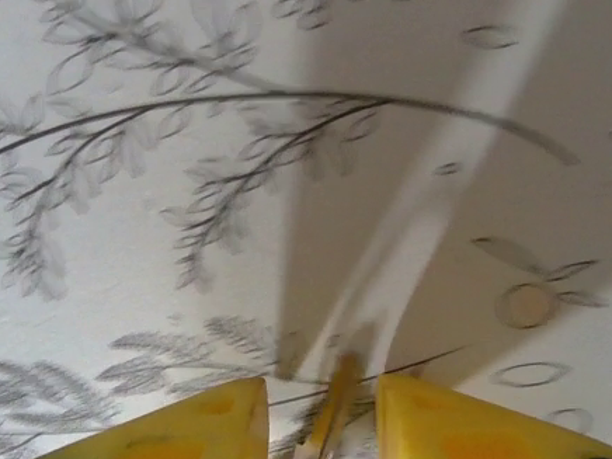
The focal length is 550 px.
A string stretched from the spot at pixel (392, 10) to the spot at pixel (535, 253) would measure 1.7 inches.
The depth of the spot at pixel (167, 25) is 3.1 inches.
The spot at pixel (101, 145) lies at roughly 3.4 inches from the camera.
